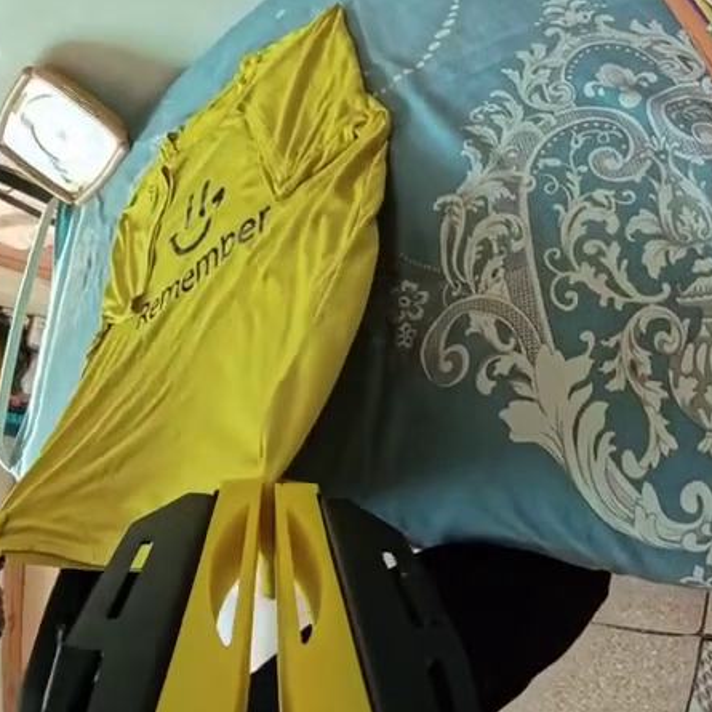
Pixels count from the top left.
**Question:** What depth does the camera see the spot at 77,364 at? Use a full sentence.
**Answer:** The distance between the lens and the spot at 77,364 is 101.2 centimeters.

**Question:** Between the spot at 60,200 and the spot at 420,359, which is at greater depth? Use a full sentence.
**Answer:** Between the spot at 60,200 and the spot at 420,359, the object deeper in the scene is the spot at 60,200.

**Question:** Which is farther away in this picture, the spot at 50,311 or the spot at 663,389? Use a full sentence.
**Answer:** Comparing the spot at 663,389 and the spot at 50,311, the more distant object is the spot at 50,311.

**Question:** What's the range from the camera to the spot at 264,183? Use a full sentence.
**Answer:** In camera coordinates, the spot at 264,183 has a depth of 64.8 centimeters.

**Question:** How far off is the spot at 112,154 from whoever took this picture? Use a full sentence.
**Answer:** The camera sees the spot at 112,154 at a depth of 121.9 centimeters.

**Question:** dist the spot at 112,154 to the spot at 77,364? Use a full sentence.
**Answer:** A straight line from the spot at 112,154 to the spot at 77,364 would be 68.2 centimeters long.

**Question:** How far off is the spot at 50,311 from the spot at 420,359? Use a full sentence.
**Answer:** A string stretched from the spot at 420,359 to the spot at 50,311 would measure 142.2 centimeters.

